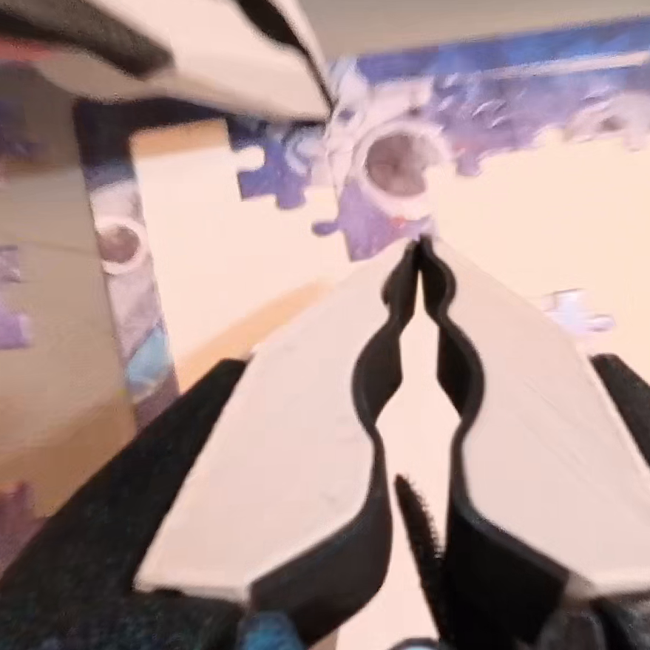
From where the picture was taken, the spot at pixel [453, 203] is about 200 millimeters away.
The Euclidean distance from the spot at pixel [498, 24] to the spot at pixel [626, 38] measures 49 millimeters.
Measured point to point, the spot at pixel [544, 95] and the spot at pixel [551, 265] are 62 millimeters apart.
